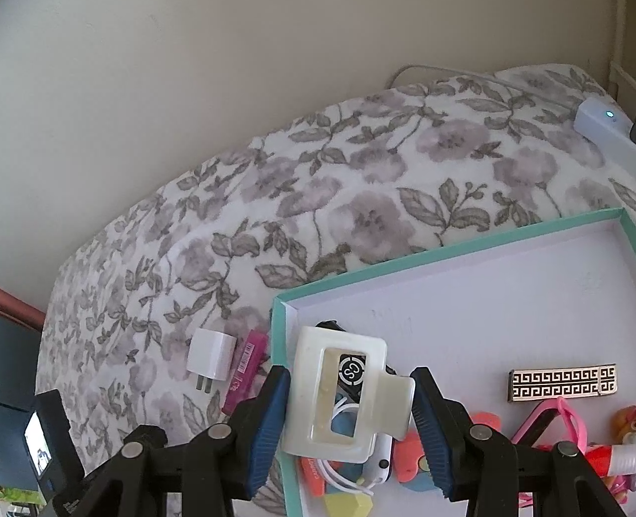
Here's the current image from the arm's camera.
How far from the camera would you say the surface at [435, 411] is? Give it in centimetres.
I'd say 8 cm.

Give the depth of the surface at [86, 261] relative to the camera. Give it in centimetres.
Roughly 57 cm.

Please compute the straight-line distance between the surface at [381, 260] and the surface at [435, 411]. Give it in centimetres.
18 cm or so.

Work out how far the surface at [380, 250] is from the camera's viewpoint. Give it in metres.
It's about 0.26 m away.

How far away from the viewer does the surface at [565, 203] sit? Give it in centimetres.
Roughly 20 cm.

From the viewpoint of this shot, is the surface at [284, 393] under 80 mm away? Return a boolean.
False

